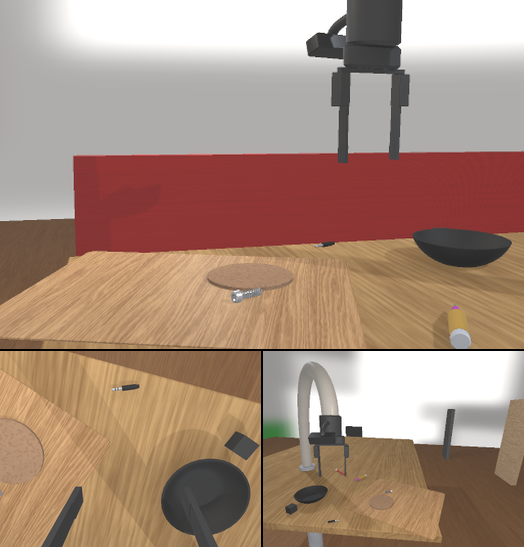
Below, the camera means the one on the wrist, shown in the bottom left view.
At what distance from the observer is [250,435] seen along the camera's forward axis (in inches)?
11.31

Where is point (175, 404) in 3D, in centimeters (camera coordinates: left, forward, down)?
(-6.2, 27.5, -6.2)

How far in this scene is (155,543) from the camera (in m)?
0.35

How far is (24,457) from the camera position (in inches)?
11.70

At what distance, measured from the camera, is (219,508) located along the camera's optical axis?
0.31 metres

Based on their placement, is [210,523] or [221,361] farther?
[221,361]

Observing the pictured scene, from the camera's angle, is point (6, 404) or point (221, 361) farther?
point (221, 361)

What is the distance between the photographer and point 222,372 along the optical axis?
0.94 m

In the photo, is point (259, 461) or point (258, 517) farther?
point (258, 517)

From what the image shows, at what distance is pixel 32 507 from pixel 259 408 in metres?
0.38

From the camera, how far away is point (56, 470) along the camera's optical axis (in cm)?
30.7

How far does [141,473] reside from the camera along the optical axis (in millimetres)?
308

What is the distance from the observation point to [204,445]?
0.29 m

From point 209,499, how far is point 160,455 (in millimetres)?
109

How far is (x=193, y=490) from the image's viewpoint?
312mm

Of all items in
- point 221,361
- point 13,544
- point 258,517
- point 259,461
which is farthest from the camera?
point 221,361

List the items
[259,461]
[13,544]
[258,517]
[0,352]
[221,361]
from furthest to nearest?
1. [221,361]
2. [13,544]
3. [258,517]
4. [259,461]
5. [0,352]

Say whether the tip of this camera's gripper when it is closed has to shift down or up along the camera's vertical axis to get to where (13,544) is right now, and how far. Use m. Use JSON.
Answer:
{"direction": "down", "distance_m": 0.131}

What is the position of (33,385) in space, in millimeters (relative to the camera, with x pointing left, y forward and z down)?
(132, 270, -86)

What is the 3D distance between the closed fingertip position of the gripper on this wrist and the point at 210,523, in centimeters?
20.6

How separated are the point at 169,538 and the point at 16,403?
32.2 centimetres

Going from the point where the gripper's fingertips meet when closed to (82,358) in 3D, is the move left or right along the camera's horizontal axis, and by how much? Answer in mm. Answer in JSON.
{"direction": "left", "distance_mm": 63}

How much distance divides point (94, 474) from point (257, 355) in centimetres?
99.6

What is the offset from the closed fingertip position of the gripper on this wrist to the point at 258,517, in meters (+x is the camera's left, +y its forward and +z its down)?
(-0.211, 0.163, 0.076)

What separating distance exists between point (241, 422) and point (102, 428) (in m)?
0.20

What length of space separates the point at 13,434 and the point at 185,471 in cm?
25.6

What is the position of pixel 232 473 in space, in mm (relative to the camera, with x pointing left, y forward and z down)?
(-147, 285, 35)
